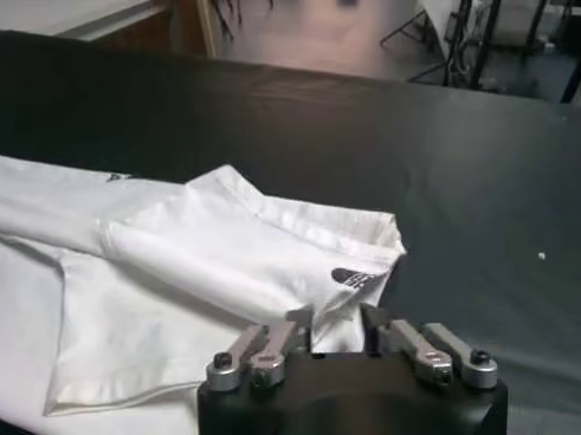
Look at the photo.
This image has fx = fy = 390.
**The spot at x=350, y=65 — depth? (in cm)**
281.1 centimetres.

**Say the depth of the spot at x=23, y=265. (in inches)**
11.7 inches.

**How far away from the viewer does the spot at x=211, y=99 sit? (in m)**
0.527 metres.

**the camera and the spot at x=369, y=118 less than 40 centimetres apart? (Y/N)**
N.

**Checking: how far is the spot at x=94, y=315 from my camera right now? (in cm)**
26.6 centimetres.

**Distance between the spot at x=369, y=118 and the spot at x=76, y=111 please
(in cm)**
37.0 centimetres.

